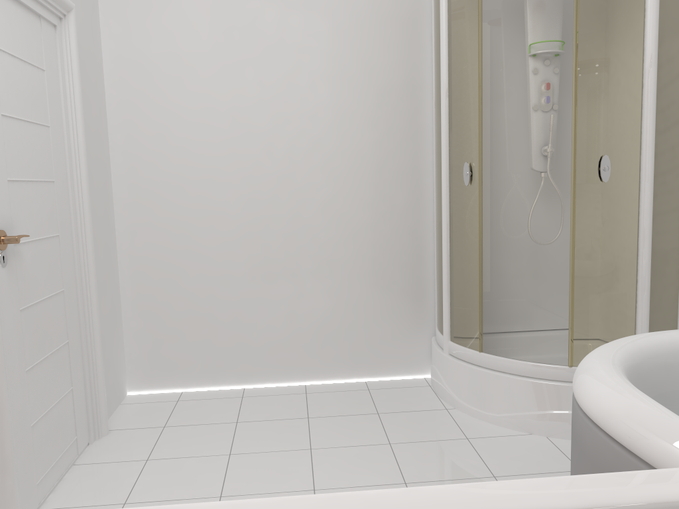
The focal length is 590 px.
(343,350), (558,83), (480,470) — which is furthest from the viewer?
(343,350)

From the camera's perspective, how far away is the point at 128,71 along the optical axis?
2986 mm

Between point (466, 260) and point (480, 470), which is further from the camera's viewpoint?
point (466, 260)

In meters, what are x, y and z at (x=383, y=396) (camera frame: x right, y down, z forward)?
(0.23, 0.73, 3.02)

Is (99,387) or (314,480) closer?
(314,480)

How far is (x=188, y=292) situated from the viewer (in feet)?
10.3

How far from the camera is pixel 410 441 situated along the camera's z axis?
98.0 inches

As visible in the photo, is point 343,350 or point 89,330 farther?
point 343,350

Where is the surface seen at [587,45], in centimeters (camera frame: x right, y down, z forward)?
(96, -81, 229)

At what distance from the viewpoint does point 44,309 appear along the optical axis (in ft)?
7.07

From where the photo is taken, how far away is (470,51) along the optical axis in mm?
2591

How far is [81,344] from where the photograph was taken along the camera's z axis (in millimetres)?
2499

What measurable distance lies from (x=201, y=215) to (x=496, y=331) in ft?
5.71

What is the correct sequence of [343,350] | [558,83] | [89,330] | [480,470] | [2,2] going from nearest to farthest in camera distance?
[2,2], [480,470], [89,330], [558,83], [343,350]

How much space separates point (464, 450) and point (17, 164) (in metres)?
1.98

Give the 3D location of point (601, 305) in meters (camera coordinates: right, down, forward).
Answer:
(1.07, 0.21, 2.40)

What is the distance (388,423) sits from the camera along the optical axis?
269 centimetres

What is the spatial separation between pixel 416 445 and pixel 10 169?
184cm

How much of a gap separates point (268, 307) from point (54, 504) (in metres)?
1.41

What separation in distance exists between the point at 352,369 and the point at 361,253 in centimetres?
65

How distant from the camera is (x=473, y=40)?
2.57 m

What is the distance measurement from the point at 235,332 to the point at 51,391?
1126 mm

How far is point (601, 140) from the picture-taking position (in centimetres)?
232
